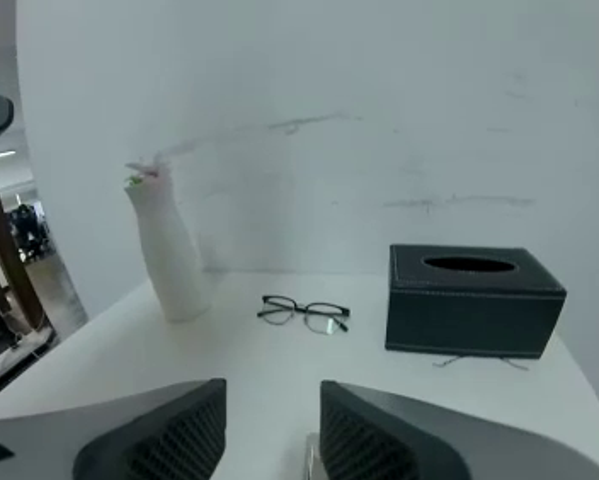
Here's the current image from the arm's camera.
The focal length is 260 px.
nearest to cam (the black tissue box near column 473, row 302|pixel column 138, row 215)	black tissue box near column 473, row 302
pixel column 147, row 261 depth from viewpoint (centimeters)	35.4
measured depth of pixel column 140, row 261 (centimeters)	62.3
front-most of pixel column 131, row 218, pixel column 140, row 172	pixel column 140, row 172
pixel column 116, row 84 distance from viewpoint (centimeters)	48.1
range to pixel column 220, row 276 (centimeters)	52.5
